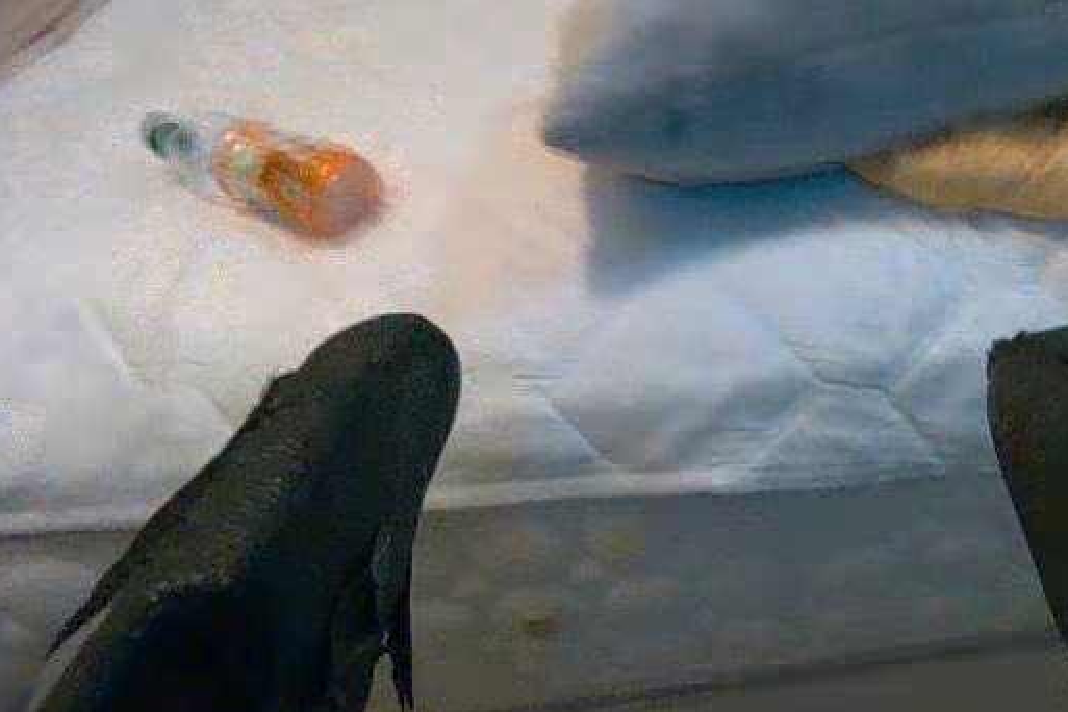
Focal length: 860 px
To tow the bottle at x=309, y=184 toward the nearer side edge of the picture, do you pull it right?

no

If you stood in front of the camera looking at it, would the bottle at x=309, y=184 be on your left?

no

